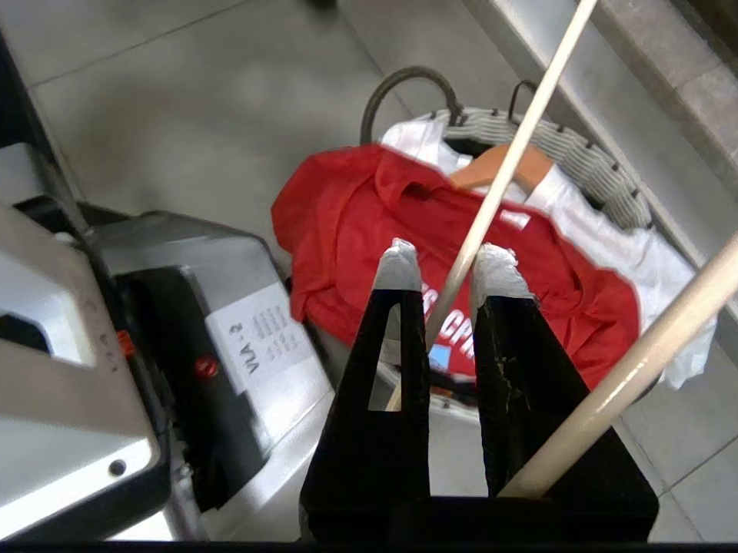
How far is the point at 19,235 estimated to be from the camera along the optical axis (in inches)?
13.22

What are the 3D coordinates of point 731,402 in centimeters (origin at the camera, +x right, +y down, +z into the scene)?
(61.0, 21.3, 79.1)

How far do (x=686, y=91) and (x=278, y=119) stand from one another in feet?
2.203

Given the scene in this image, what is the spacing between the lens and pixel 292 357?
58.2cm

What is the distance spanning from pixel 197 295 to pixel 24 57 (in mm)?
743

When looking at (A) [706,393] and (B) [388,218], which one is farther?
(A) [706,393]

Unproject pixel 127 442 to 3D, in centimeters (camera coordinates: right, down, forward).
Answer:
(-16.5, 11.4, 35.6)

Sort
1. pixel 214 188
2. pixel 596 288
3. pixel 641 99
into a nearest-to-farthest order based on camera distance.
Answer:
pixel 596 288
pixel 641 99
pixel 214 188

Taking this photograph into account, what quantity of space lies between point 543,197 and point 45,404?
0.480 m

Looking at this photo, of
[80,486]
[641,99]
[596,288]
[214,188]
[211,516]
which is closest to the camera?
[80,486]

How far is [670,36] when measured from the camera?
68.6 cm

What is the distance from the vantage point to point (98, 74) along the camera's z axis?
3.215 feet

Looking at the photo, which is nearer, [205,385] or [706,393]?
[205,385]

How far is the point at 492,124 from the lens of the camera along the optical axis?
1.949 ft

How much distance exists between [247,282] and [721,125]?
25.99 inches

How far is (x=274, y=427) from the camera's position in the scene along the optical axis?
56.4 centimetres

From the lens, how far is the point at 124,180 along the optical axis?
919 mm

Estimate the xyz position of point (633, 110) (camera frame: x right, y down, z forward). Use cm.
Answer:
(42.9, -26.9, 77.9)

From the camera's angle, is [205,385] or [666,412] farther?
[666,412]

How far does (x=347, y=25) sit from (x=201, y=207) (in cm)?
47.2

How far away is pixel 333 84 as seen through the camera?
3.169 feet

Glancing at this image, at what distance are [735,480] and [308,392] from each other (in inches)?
27.94

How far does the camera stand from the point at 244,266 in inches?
24.00
